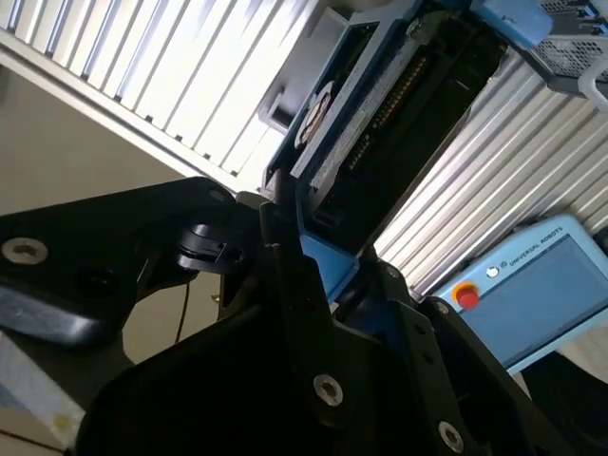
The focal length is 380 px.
Of the blue teach pendant at 532,294 and the disk at 380,123, which sits deeper in the scene? Answer in a sentence.

I think the blue teach pendant.

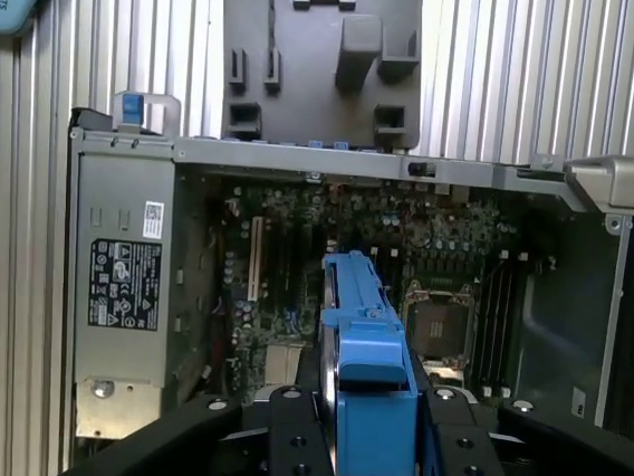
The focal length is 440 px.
Of the point at 231,411 and the point at 453,270, which sits deeper in the scene? Answer in a sentence.

I think the point at 453,270.

